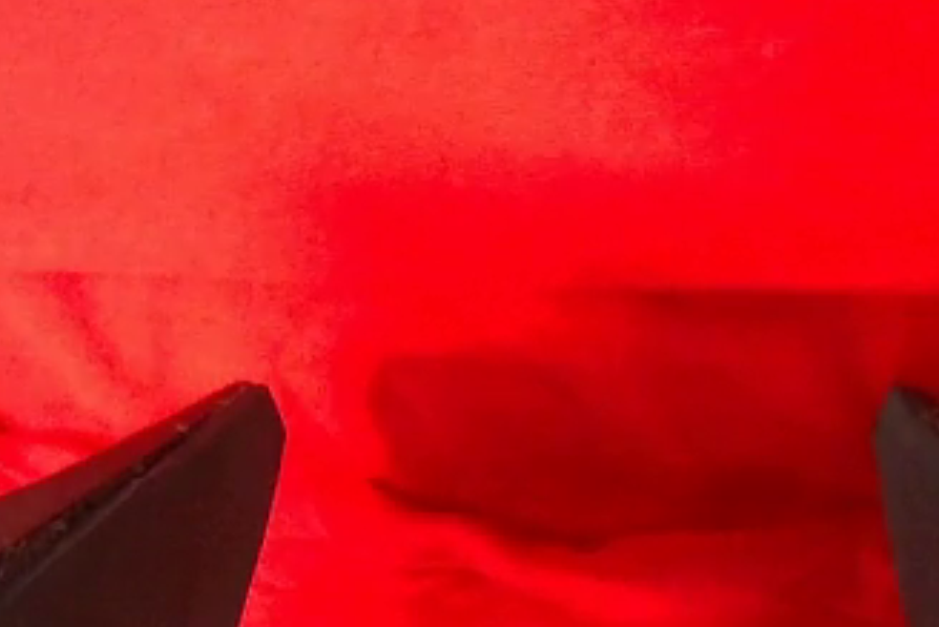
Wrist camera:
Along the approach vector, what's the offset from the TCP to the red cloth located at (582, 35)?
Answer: 2.8 centimeters
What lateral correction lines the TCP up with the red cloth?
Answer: 0.1 centimeters to the right
